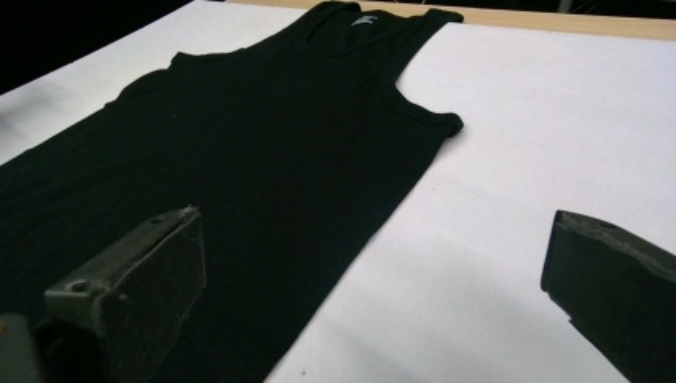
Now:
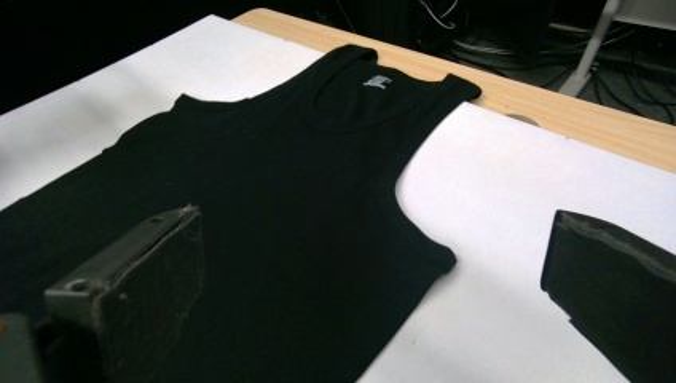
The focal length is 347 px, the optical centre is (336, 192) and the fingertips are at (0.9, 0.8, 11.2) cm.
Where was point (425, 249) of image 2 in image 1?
[430, 120]
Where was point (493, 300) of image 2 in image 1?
[503, 147]
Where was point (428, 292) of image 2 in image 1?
[439, 151]
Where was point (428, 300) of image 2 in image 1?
[441, 157]
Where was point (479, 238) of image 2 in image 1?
[480, 107]
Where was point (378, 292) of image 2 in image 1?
[392, 157]
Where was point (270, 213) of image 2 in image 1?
[277, 120]
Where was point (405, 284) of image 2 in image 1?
[418, 147]
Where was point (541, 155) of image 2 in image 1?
[528, 46]
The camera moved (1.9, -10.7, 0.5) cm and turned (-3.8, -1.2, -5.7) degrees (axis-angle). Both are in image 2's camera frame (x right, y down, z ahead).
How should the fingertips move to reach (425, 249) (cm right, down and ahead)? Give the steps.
Same point in image 1: (430, 120)
Lens distortion: small
With the camera's turn undone = (430, 120) rotated by (3.8, 1.2, 5.7) degrees = (447, 105)
Parallax in y = 105 − 249 = -144 px
Pixels from centre = 105 − 192 = -87 px
Depth = (focal length × move down − pixels from centre × move ahead) / parallax = (347 × (-10.7) − (-87) × 0.5) / (-144) = (-3712.9 − (-43.5)) / (-144) = -3669.4 / (-144) = 25.5 cm
Right of the camera = (x − centre x) × depth / focal length = (425 − 336) × 25.5 / 347 = 6.5 cm
Down from the camera = (y − centre y) × depth / focal length = (249 − 192) × 25.5 / 347 = 4.2 cm
From the fingertips = (right, down, depth) − fingertips = (6.5, 4.2, 25.5) − (0.9, 0.8, 11.2) = (5.6, 3.4, 14.3) cm
Between the fingers? no
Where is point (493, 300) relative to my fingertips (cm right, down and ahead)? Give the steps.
Same point in image 1: (503, 147)
Lens distortion: small
With the camera's turn undone = (503, 147) rotated by (3.8, 1.2, 5.7) degrees = (519, 140)
Parallax in y = 140 − 300 = -160 px
Pixels from centre = 140 − 192 = -52 px
Depth = (focal length × move down − pixels from centre × move ahead) / parallax = (347 × (-10.7) − (-52) × 0.5) / (-160) = (-3712.9 − (-26)) / (-160) = -3686.9 / (-160) = 23.0 cm
Right of the camera = (x − centre x) × depth / focal length = (493 − 336) × 23.0 / 347 = 10.4 cm
Down from the camera = (y − centre y) × depth / focal length = (300 − 192) × 23.0 / 347 = 7.2 cm
From the fingertips = (right, down, depth) − fingertips = (10.4, 7.2, 23.0) − (0.9, 0.8, 11.2) = (9.5, 6.4, 11.8) cm
Between the fingers? no
